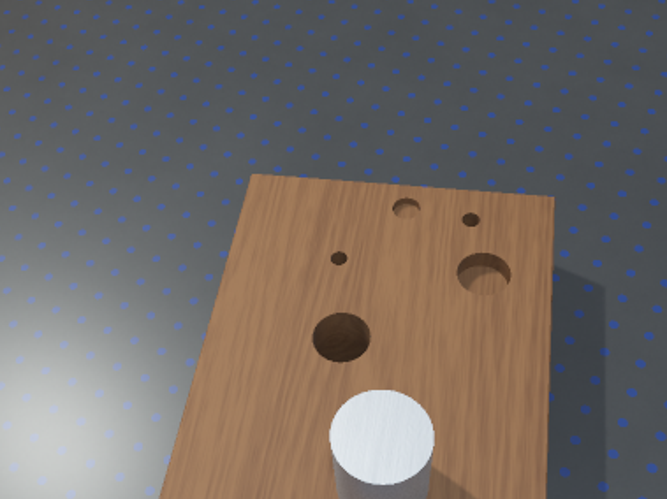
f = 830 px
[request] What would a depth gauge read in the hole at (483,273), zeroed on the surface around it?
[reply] about 0.4 inches
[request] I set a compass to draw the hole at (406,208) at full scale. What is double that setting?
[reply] about 0.5 inches
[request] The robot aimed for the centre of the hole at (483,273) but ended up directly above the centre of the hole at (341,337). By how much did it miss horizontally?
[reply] about 2.8 inches
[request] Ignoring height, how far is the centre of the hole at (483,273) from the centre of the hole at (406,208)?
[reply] about 2.0 inches
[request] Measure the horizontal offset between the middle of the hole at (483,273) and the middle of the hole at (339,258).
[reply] about 2.5 inches
